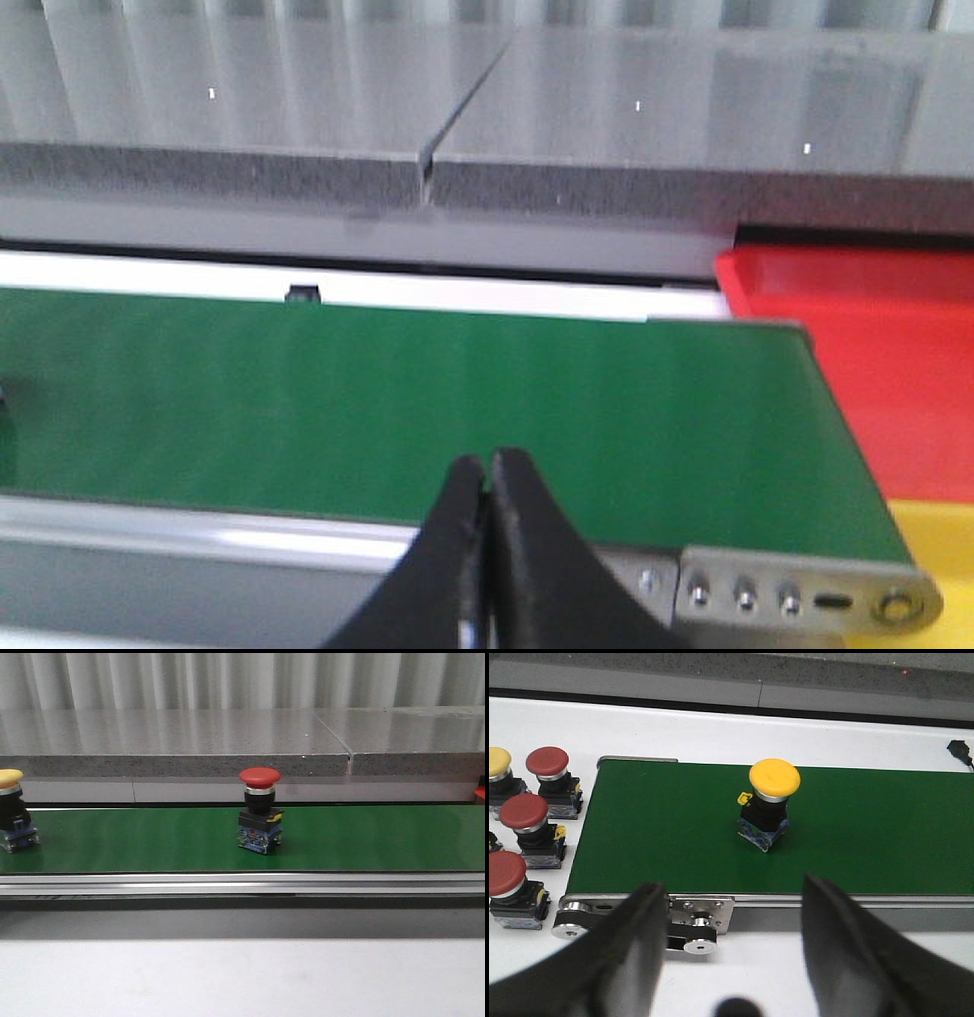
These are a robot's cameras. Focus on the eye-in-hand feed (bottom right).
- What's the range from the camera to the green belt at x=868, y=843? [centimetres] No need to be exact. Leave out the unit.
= 34
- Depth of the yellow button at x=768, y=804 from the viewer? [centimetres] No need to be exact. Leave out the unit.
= 28
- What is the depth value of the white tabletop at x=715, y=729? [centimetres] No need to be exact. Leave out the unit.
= 53
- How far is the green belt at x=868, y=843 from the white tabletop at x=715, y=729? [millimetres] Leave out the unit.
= 284
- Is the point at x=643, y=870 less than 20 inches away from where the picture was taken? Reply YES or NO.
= YES
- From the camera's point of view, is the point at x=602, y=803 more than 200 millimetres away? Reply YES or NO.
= YES
